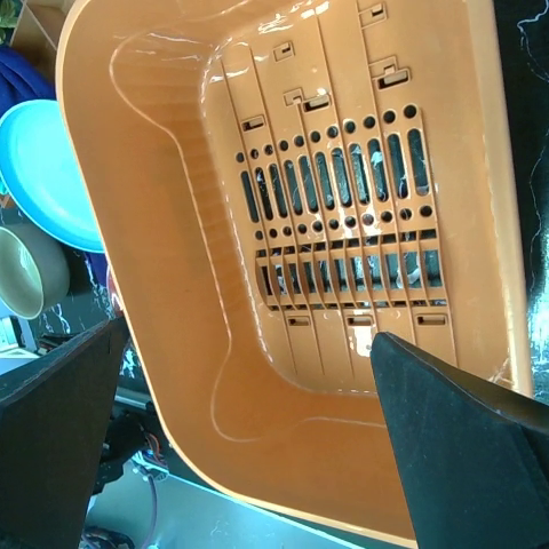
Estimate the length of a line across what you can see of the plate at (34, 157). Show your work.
Actual span ≈ 16.9 cm
Edges: (18, 105), (62, 241)
Span in the image = √((62 − 18)² + (241 − 105)²) = 143 px
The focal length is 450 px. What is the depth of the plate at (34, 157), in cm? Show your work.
Distance = focal length × actual span / span in the image = 450 × 16.9 / 143 = 53.2 cm
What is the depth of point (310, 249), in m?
0.41
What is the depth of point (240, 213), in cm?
43.4
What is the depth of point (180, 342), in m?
0.38
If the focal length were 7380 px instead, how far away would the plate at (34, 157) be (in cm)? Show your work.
Distance = focal length × actual span / span in the image = 7380 × 16.9 / 143 = 872.2 cm
